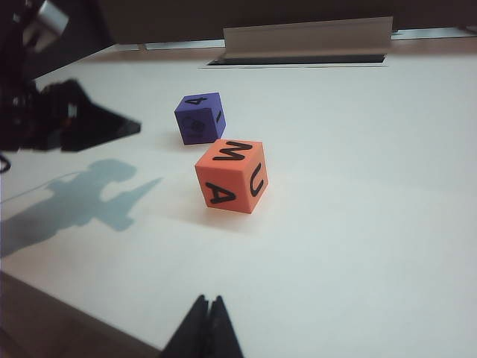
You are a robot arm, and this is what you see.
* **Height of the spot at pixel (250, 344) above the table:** 0 centimeters
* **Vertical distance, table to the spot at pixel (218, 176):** 4 centimeters
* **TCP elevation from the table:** 12 centimeters
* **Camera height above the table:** 21 centimeters
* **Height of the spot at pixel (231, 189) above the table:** 3 centimeters
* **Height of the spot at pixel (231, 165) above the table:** 5 centimeters
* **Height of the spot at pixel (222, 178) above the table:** 4 centimeters
